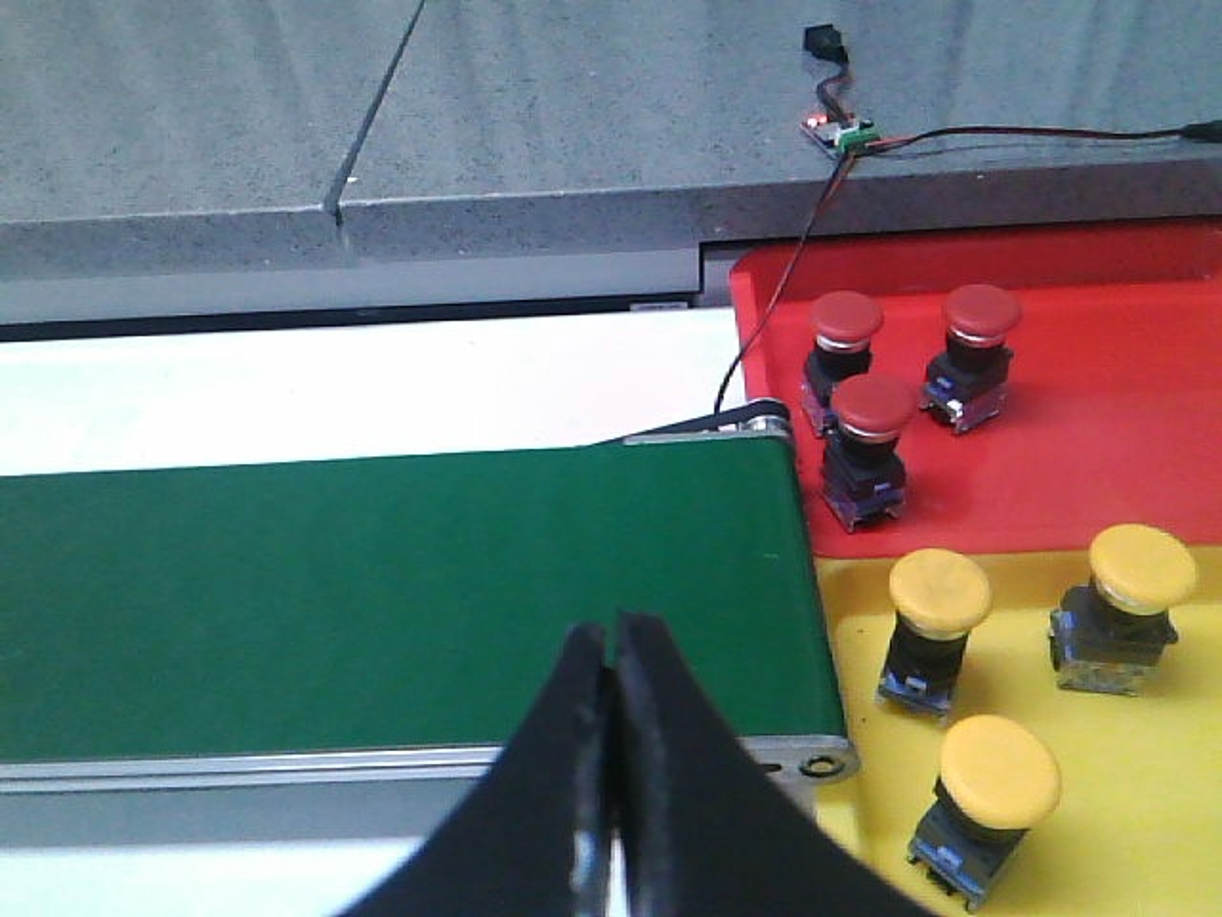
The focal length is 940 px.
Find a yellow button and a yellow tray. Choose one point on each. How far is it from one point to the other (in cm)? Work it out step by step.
Yellow button: at (999, 774), depth ≈ 30.8 cm
Yellow tray: at (1131, 845), depth ≈ 36.1 cm
Difference across the image ≈ 8.6 cm
Depth difference = 36.1 - 30.8 = 5.3 cm
Straight-line distance = √(difference across the image² + depth difference²) = √(8.6² + 5.3²) = 10.1 cm
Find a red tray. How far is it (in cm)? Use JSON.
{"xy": [1104, 438], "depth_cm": 51.0}
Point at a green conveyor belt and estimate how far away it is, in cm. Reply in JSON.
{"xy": [363, 602], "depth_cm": 38.7}
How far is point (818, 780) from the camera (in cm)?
34.1
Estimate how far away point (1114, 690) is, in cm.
40.4
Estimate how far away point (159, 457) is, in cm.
56.3
